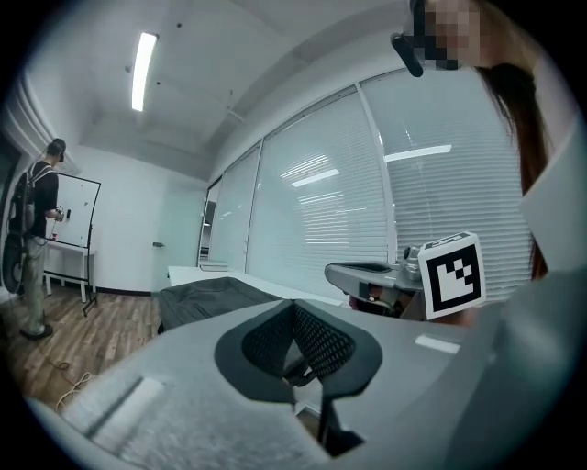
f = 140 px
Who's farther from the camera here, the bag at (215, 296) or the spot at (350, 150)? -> the spot at (350, 150)
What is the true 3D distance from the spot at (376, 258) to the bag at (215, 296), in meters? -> 0.655 meters
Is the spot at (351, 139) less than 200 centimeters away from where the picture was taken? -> yes
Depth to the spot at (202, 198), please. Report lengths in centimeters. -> 267.6 centimeters
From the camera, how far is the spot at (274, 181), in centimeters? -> 114.7 centimeters
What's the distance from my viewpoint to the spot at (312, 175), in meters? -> 0.888 meters
